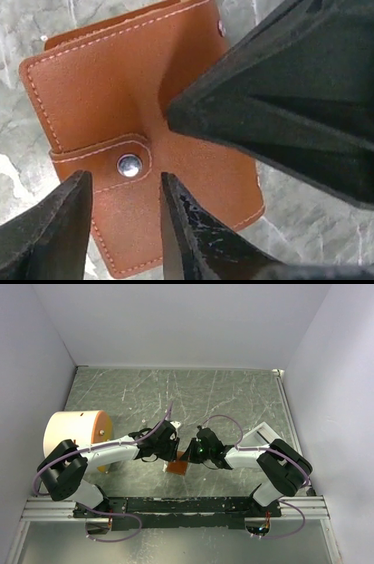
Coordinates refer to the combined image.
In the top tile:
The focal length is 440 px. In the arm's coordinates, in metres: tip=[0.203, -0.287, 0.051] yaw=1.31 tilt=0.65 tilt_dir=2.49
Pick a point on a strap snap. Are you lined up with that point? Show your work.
Strap snap: pixel (129, 162)
Going straight down, the gripper lands at: (129, 160)
Error right in the image ≈ -0.001 m
Error up in the image ≈ -0.001 m
Image right, in the arm's axes = (cos(yaw), sin(yaw)) = (cos(1.31), sin(1.31)) = (0.258, 0.966)
Image up, in the arm's axes = (-sin(yaw), cos(yaw)) = (-0.966, 0.258)
Move = error right * image right + error up * image up = -0.001 * (0.258, 0.966) + (-0.001) * (-0.966, 0.258) = (0.001, -0.001) m
Goal = tip + move = (0.203, -0.287) + (0.001, -0.001) = (0.204, -0.288) m
Length of the move = sqrt(0.001^2 + (-0.001)^2) = 0.001 m
Lined up (within 0.02 m)? 0.001 < 0.02, so yes
